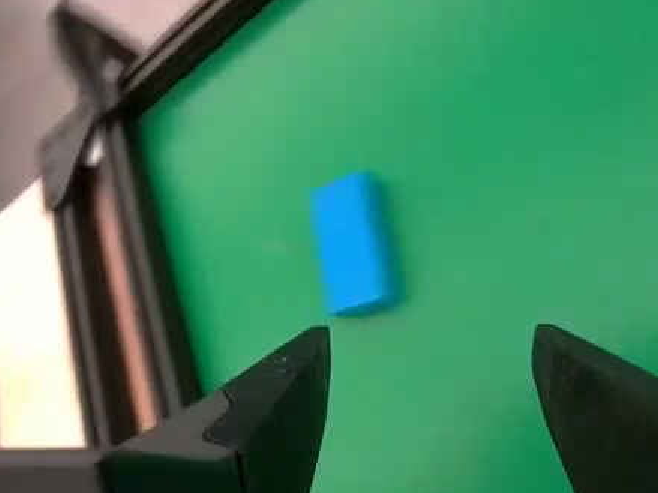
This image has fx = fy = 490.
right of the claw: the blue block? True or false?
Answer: False
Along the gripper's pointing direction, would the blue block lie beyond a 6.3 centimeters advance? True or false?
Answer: True
